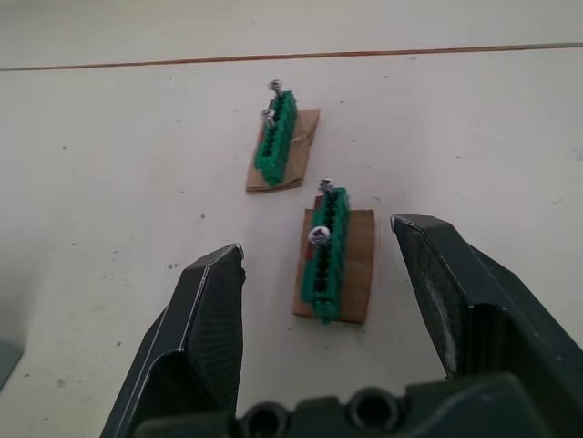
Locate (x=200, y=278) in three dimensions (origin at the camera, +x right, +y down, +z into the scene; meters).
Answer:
(-0.020, 0.013, 0.077)

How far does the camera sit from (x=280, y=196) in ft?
0.493

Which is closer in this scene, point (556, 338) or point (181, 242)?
point (556, 338)

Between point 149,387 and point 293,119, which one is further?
point 293,119

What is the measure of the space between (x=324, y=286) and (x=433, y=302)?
37 mm

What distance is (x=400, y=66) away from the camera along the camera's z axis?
0.178 m

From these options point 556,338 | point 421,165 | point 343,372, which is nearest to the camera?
point 556,338

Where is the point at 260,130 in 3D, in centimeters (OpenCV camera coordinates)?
(-1.5, -4.1, 16.8)

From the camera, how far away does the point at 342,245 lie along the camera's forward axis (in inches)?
4.72

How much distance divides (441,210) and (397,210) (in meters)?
0.015

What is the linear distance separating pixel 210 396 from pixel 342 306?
0.056 meters

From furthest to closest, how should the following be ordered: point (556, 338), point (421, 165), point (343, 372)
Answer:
point (421, 165) → point (343, 372) → point (556, 338)

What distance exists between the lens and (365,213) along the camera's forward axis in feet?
0.436

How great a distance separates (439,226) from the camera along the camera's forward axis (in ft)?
0.267

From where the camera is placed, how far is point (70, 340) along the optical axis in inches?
5.24

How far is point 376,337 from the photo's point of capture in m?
0.110

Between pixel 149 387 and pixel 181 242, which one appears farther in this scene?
pixel 181 242

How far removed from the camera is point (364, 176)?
0.141 m

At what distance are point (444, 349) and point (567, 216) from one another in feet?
0.274

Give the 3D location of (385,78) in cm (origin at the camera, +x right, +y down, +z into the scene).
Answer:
(4.6, -6.8, 17.4)

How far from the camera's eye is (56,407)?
0.121 meters

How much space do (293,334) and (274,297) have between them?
1.5 cm

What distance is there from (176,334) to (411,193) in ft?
0.323
